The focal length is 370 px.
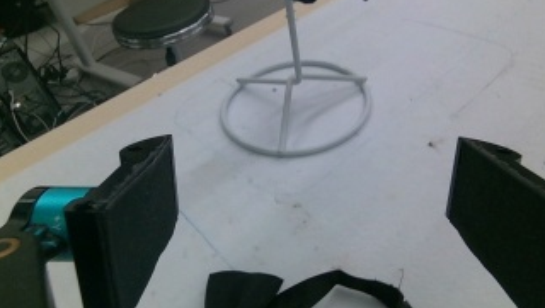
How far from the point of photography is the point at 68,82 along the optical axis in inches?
67.90

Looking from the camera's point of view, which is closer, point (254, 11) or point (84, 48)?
point (84, 48)

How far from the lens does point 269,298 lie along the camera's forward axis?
8.09 inches

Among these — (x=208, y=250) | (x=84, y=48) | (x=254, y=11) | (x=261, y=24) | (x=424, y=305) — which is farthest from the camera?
(x=254, y=11)

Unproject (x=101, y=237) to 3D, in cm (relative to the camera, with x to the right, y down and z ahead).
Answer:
(-3.0, 1.5, 6.5)

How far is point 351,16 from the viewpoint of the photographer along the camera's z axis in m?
0.45

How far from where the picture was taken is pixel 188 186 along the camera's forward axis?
0.947 feet

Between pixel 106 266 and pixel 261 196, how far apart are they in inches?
8.11

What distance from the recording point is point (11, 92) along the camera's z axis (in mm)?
1361

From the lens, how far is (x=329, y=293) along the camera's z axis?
8.40 inches

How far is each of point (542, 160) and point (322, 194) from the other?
155 millimetres

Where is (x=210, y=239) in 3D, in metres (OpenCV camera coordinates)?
(-0.042, 0.057, 0.252)

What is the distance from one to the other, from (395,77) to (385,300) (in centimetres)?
21.8

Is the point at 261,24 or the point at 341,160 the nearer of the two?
the point at 341,160

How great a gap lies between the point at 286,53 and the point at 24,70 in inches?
53.76

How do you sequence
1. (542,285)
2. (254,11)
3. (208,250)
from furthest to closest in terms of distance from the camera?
(254,11) > (208,250) > (542,285)

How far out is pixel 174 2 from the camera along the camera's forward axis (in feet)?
3.82

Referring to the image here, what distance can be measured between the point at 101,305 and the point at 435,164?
24.9cm

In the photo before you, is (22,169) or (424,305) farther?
(22,169)

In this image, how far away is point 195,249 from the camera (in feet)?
0.81

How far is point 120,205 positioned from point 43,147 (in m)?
0.38

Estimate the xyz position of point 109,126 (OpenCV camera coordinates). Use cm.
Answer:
(-15.8, -2.7, 36.0)

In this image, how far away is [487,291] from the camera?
7.89 inches
